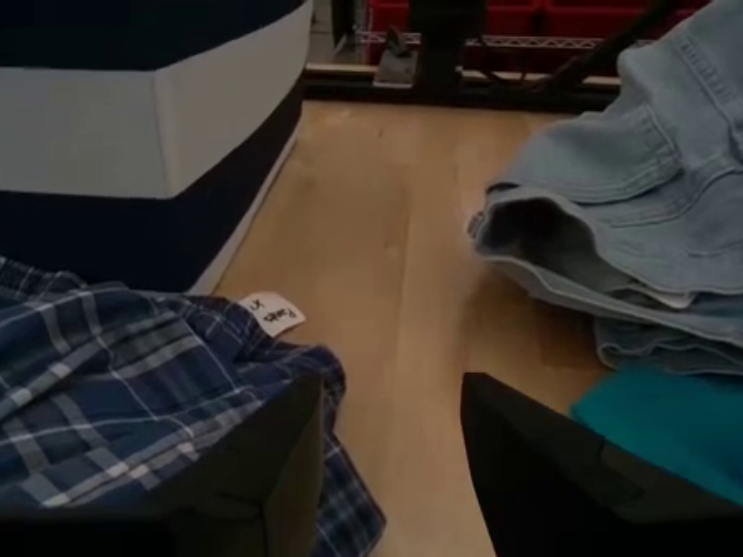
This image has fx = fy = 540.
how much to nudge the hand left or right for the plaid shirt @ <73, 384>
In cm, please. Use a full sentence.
The arm's lateral step to align the jaws with the plaid shirt @ <73, 384> is 10.5cm left.
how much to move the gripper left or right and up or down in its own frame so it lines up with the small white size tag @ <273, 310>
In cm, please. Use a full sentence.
To line the gripper up with the small white size tag @ <273, 310> in its own frame, it should move 5.7cm left and 6.4cm down.
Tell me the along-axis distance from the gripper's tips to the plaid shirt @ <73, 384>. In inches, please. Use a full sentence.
Depth-wise, along the approach, the plaid shirt @ <73, 384> lies in front of the fingers by 2.7in.
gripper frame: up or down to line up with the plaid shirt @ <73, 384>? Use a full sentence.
In the gripper's frame, pointing straight at the plaid shirt @ <73, 384> requires the gripper to move down.
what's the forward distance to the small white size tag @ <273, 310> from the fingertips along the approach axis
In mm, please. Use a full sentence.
The forward distance from the fingertips along the tool axis to the small white size tag @ <273, 310> is 223mm.
